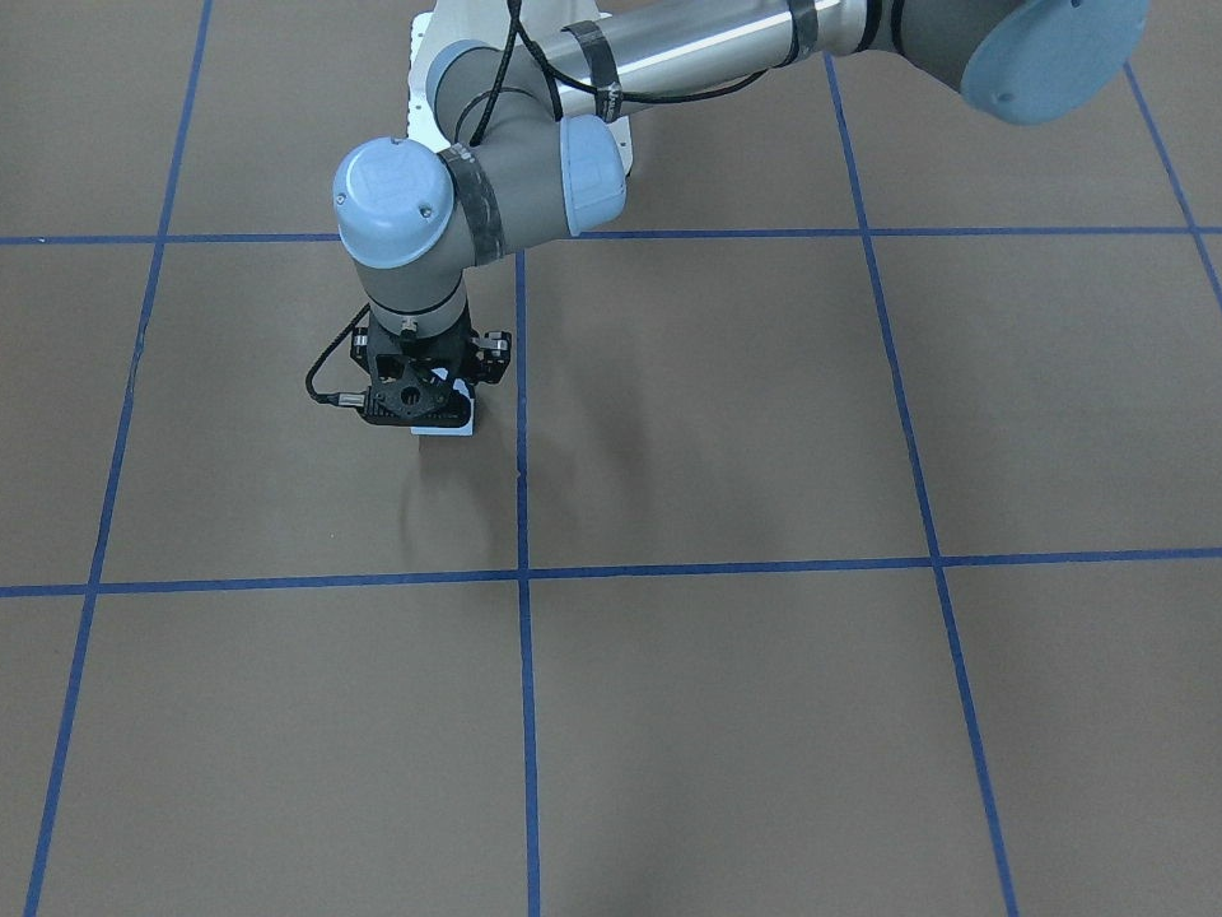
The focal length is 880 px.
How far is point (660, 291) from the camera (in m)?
0.98
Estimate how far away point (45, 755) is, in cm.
75.1
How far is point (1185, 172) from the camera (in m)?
1.08
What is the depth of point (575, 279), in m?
0.98
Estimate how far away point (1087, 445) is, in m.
0.92
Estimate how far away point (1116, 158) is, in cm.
108.6
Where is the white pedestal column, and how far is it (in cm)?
(500, 23), 91.0 cm
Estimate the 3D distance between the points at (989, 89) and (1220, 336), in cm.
55.1
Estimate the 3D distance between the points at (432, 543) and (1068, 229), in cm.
82.2
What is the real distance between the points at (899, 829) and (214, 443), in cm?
73.2
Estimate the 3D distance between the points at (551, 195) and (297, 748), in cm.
51.3
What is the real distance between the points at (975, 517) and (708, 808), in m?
0.40
